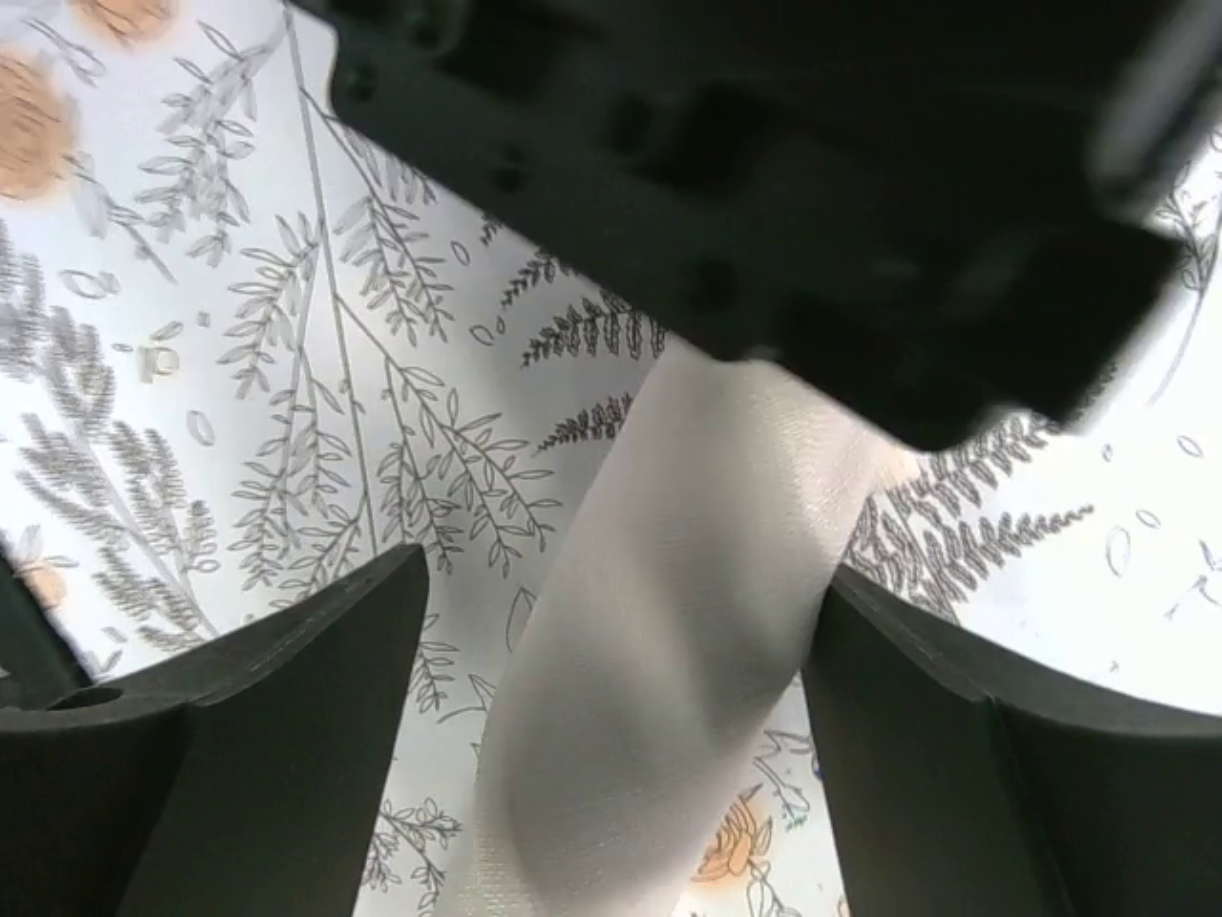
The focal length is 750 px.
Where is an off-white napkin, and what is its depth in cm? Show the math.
Pixel: (659, 650)
Endpoints: (539, 604), (763, 725)
Apparent size = sqrt((763 - 539)^2 + (725 - 604)^2) = 255 px
True size ≈ 4.5 cm
Distance = focal length * true size / apparent size = 750 * 4.5 / 255 = 13.2 cm
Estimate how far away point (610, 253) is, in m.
0.054
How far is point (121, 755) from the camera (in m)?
0.059
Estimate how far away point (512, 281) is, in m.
0.152
